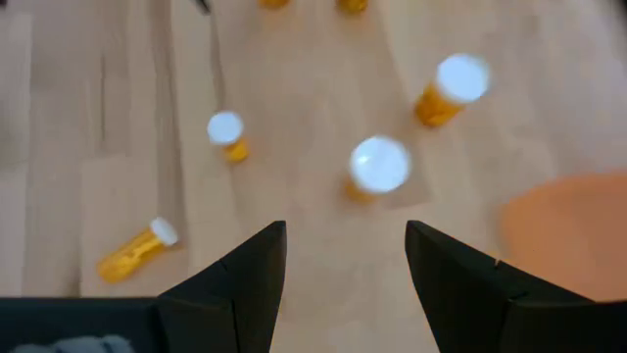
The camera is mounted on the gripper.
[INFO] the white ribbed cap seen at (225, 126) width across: 1 inch
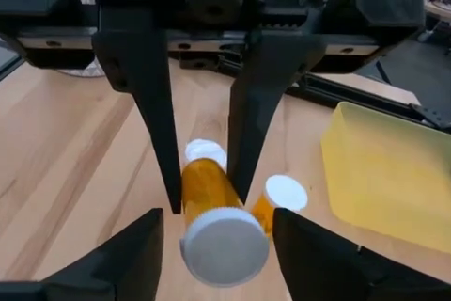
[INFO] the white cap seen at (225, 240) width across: 1 inch
